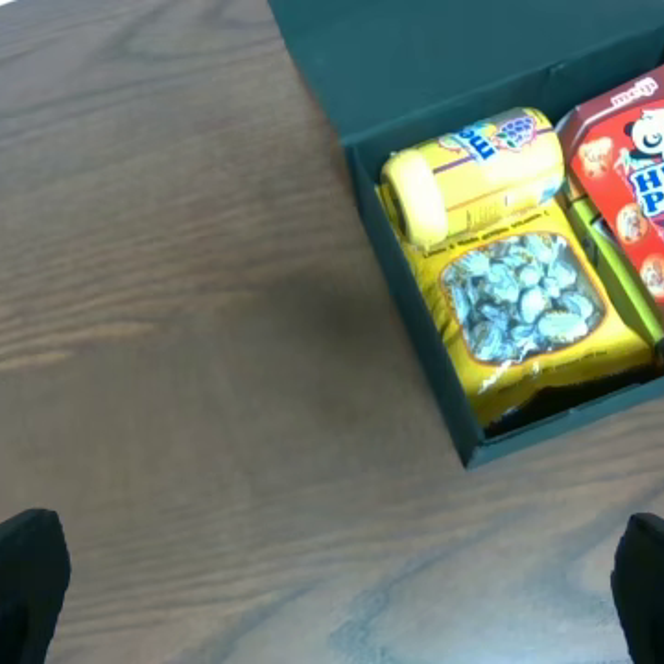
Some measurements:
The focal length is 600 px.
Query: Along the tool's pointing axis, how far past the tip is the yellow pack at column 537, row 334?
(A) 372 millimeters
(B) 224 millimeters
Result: B
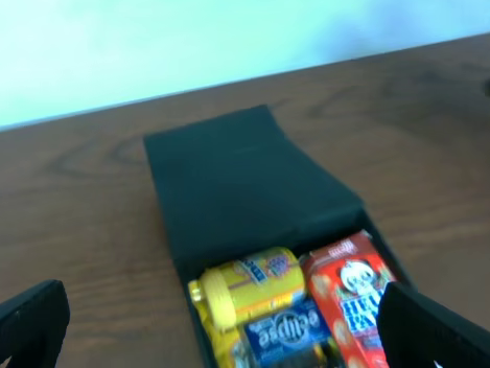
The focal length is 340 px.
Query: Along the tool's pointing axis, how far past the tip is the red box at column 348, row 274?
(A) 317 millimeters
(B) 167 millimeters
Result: B
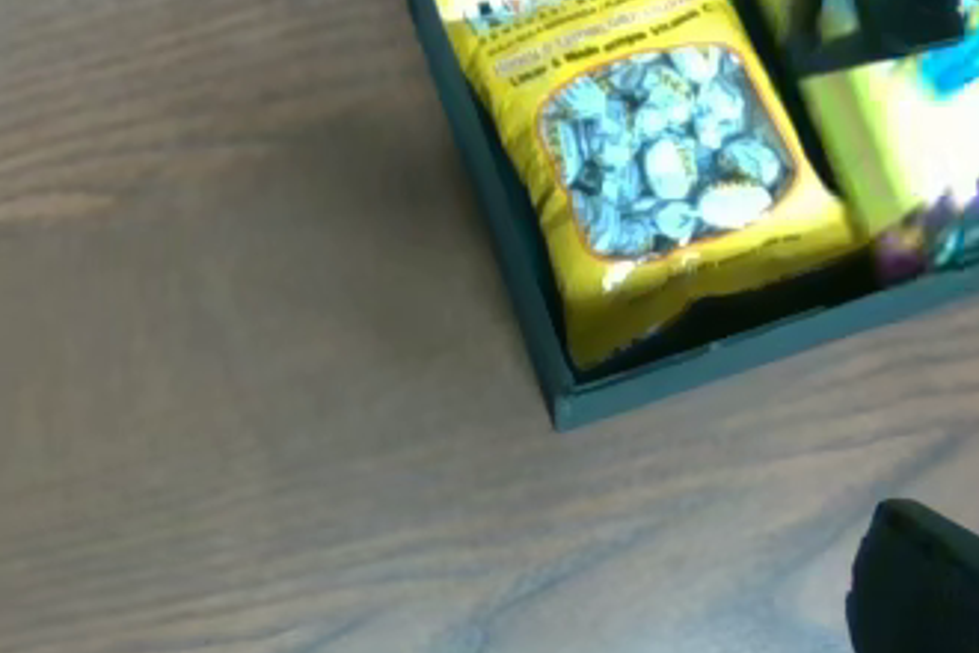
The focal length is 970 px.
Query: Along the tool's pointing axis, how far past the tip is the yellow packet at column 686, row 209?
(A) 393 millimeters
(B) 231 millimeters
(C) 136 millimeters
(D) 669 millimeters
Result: B
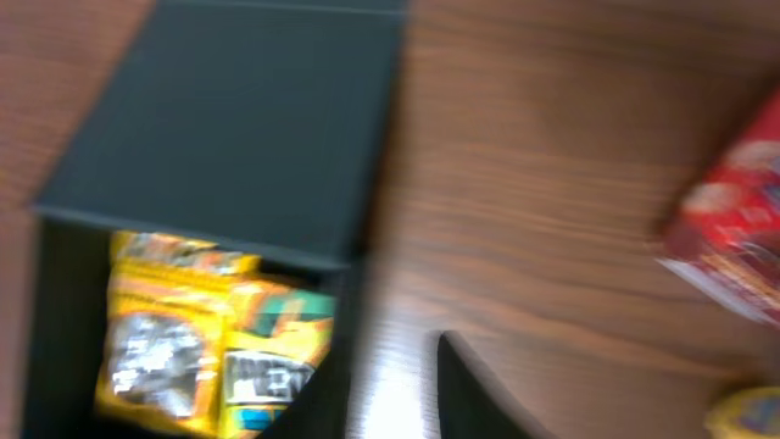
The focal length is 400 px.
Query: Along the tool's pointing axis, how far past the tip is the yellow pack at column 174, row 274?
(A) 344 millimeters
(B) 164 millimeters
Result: B
